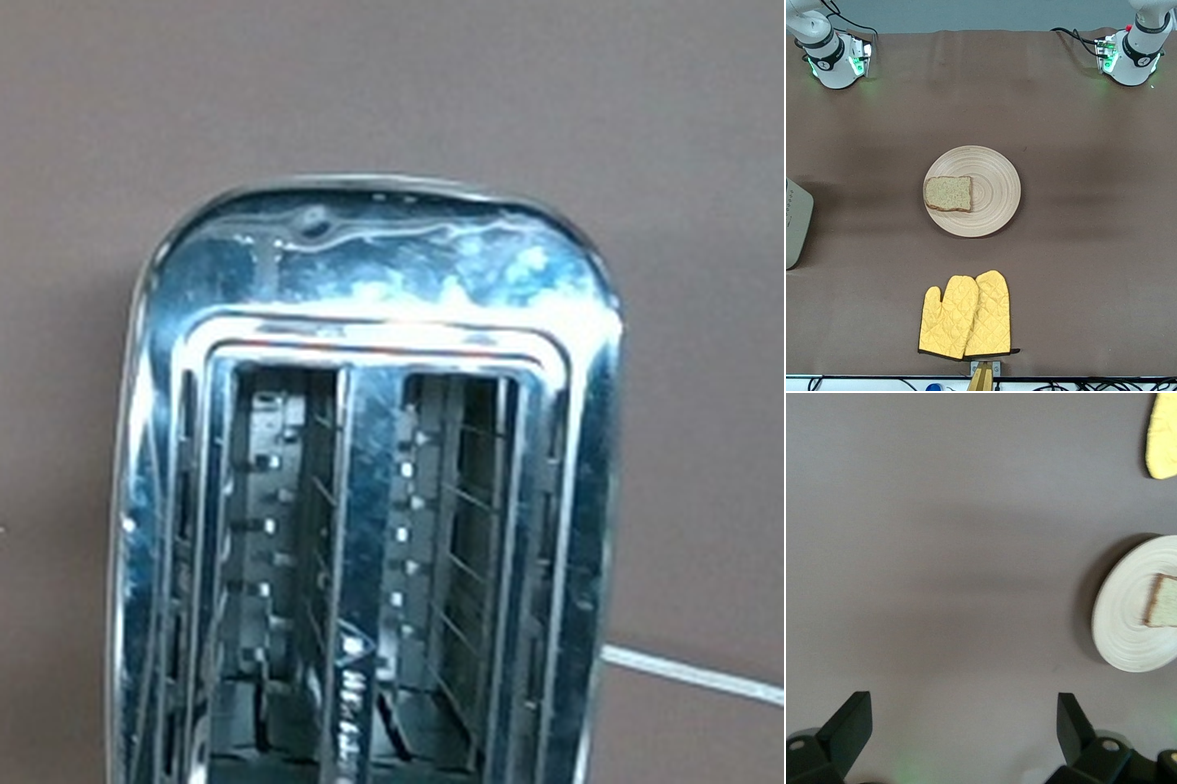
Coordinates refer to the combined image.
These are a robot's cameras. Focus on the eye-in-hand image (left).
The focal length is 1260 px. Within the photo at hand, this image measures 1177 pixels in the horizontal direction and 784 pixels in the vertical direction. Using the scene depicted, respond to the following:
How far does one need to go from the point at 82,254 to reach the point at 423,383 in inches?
6.81

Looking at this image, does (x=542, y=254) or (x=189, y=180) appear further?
(x=189, y=180)

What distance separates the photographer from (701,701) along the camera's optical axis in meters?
0.587

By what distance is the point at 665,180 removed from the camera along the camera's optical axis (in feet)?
1.901

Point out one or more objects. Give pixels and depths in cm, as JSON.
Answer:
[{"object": "toaster", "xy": [367, 603], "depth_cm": 39.3}]

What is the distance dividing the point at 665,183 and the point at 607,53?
2.38 inches

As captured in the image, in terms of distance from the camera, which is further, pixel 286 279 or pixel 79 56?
pixel 79 56

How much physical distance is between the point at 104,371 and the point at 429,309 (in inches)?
8.48

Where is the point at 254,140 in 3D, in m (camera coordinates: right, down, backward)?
(-0.062, -0.109, -0.559)

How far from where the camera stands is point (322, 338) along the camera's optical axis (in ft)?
1.267

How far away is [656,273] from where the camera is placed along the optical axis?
58.0 centimetres

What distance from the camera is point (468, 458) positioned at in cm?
45.8

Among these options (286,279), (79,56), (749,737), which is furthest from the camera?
(749,737)

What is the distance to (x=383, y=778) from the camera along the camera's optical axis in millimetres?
413

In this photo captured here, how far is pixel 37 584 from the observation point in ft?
1.812

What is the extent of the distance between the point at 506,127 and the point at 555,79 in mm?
28

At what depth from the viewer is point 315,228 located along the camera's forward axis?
387 mm

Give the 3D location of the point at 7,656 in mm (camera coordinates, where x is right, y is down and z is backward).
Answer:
(-176, 121, -551)
